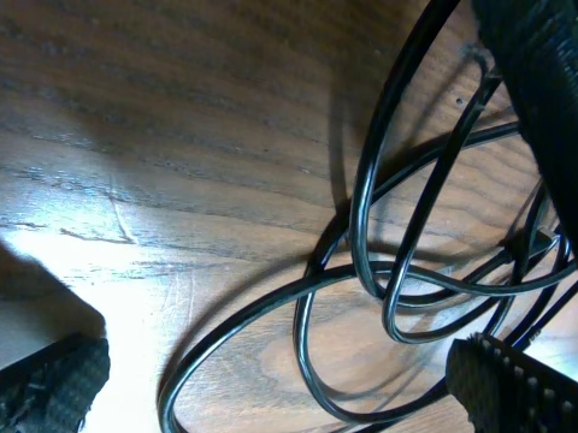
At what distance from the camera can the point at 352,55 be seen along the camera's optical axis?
0.09 m

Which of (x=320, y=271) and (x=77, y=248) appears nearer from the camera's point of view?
(x=77, y=248)

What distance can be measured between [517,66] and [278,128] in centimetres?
5.4

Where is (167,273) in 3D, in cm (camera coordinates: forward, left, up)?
(9.6, 3.0, -1.4)

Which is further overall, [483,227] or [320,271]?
[483,227]

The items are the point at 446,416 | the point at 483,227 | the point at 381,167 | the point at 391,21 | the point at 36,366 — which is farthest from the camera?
the point at 446,416

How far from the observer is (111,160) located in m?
0.08

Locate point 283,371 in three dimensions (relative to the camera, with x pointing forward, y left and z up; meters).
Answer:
(0.140, 0.002, -0.056)

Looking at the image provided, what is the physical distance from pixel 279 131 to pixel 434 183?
54mm

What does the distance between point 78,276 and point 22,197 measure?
0.02m

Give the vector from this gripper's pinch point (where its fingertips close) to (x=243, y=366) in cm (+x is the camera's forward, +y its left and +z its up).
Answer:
(3.3, 1.1, -1.5)

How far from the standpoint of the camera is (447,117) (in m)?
0.12

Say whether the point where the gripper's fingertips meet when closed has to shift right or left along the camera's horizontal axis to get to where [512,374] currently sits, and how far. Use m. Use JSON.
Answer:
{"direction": "right", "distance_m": 0.048}

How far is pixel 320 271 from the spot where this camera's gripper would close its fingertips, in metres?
0.04

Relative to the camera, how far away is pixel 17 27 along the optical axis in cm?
6.0

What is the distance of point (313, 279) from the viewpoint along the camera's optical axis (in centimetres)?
12.0

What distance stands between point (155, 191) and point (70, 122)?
22 millimetres

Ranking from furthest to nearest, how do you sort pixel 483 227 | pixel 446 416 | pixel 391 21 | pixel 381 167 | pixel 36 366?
pixel 446 416 → pixel 483 227 → pixel 381 167 → pixel 391 21 → pixel 36 366

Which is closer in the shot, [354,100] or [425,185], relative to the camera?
[354,100]

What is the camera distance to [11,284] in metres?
0.08

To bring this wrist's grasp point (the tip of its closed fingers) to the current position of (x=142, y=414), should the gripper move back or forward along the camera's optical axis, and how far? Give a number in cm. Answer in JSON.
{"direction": "forward", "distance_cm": 1.9}

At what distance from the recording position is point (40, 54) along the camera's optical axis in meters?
0.06

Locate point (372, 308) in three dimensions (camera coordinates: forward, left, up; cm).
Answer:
(15.1, -3.2, -3.5)

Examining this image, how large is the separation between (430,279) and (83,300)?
0.12 m

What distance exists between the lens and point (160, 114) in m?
0.08

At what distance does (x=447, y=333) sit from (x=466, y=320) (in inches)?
0.53

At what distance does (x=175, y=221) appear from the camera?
90 mm
